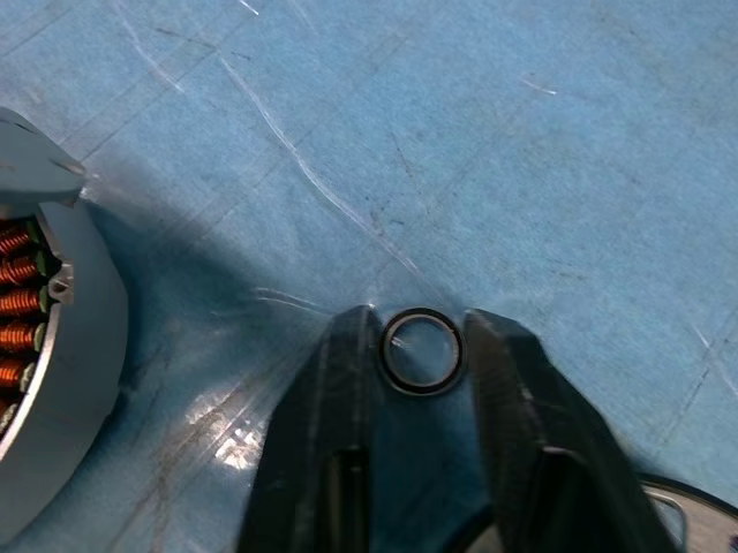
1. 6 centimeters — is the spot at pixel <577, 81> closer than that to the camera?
No.
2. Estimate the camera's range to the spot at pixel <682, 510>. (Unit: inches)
Around 3.8 inches.
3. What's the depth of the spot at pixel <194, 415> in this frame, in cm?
Around 10.2 centimeters.
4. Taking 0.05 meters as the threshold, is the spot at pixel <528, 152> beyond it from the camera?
Yes.
